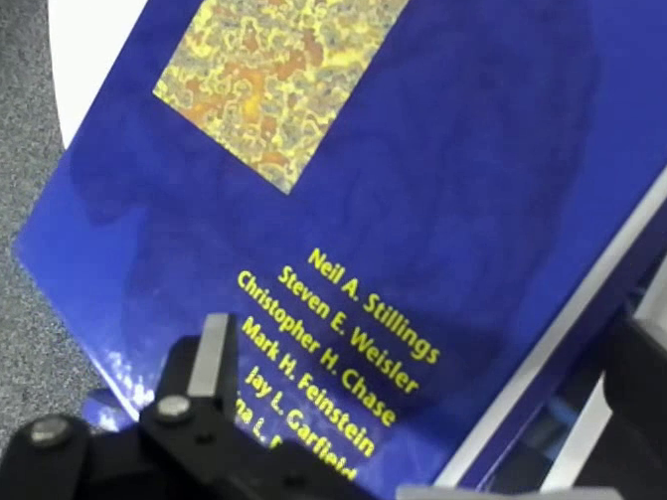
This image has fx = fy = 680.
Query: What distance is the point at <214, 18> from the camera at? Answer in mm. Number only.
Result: 215
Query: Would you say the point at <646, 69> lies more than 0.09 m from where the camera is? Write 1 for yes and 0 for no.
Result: 1
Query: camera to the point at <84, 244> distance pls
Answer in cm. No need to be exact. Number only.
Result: 23
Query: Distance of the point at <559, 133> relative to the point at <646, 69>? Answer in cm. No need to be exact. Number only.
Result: 2
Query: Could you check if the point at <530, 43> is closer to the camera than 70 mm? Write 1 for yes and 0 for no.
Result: 0
